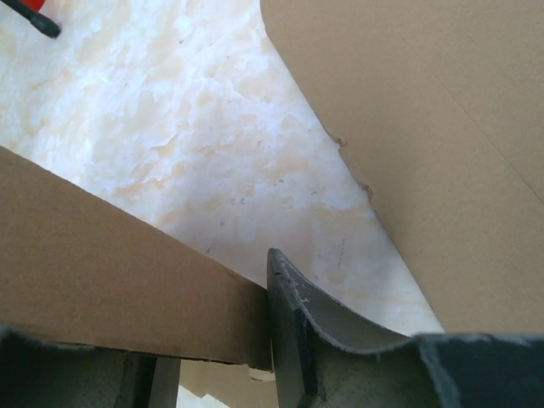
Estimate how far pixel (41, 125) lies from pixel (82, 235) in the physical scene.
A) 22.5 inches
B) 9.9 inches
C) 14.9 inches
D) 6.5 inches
C) 14.9 inches
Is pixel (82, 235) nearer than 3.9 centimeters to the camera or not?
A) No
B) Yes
A) No
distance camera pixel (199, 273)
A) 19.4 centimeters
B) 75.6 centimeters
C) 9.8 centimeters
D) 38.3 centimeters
C) 9.8 centimeters
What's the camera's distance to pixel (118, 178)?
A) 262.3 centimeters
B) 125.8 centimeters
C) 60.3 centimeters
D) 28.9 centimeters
D) 28.9 centimeters
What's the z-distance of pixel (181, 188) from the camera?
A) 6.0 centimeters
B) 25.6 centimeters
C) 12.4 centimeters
B) 25.6 centimeters
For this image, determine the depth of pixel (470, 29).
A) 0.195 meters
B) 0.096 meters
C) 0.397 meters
A) 0.195 meters
